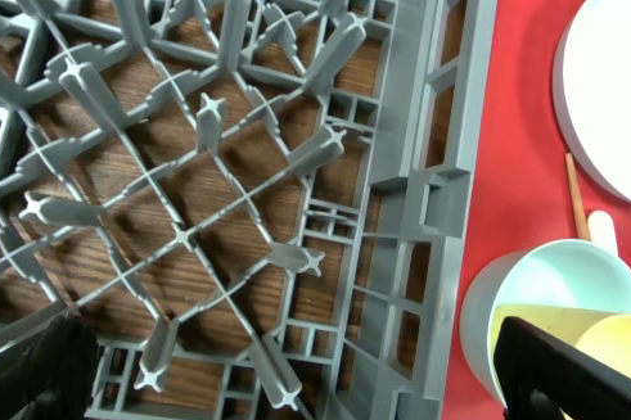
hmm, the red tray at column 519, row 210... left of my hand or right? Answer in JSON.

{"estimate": "right"}

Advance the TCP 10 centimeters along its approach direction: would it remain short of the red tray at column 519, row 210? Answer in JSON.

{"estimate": true}

